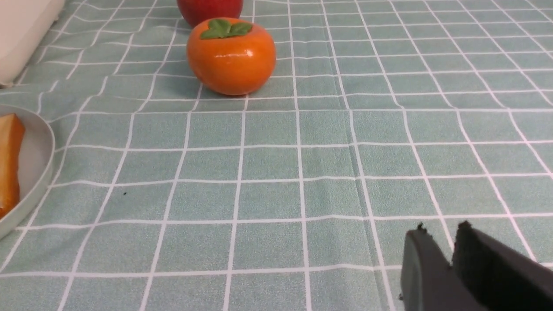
distance from camera to the plate seen at x=39, y=159 - 32.6 centimetres.
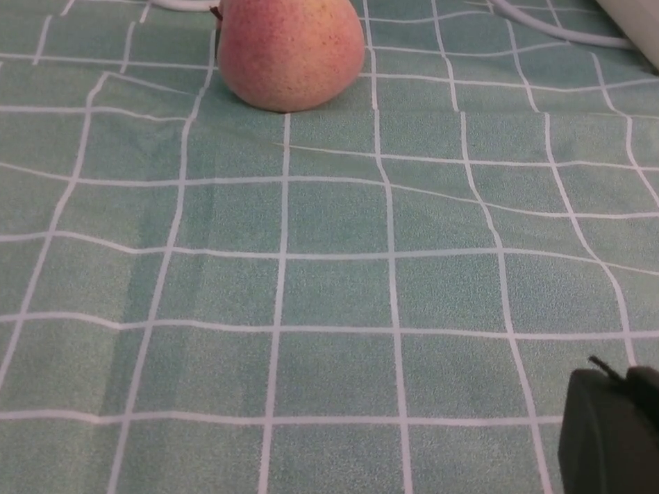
distance from camera to point x=530, y=186 - 31.7 centimetres.
